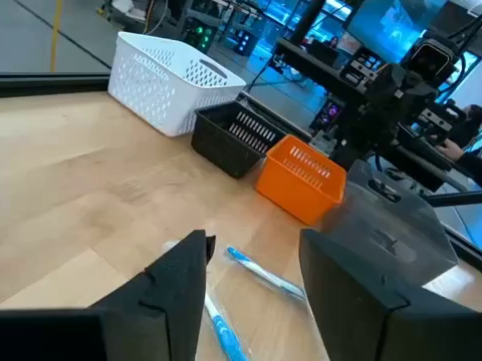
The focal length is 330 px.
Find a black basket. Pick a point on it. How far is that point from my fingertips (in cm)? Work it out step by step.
Where the fingertips would meet: at (251, 240), depth ≈ 11.0 cm
Black basket: at (222, 136), depth ≈ 42.2 cm
Forward = object depth − fingertip depth = 42.2 − 11.0 = 31.2 cm
Right of the fingertips ≈ -0.9 cm
Down from the fingertips ≈ -8.0 cm
Distance = √(forward² + right² + down²) = √(31.2² + (-0.9)² + (-8.0)²) = 32.2 cm
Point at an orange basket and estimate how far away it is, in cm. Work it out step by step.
Location: (304, 192)
Edges: (267, 157), (337, 205)
Span in the image = √((337 − 267)² + (205 − 157)²) = 85 px
Physical span ≈ 10.5 cm
Depth = focal length × physical span / span in the image = 330 × 10.5 / 85 = 40.8 cm
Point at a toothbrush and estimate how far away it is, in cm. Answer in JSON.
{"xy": [246, 262], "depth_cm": 30.9}
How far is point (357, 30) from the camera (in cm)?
98.4
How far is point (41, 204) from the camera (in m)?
0.26
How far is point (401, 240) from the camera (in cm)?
36.7
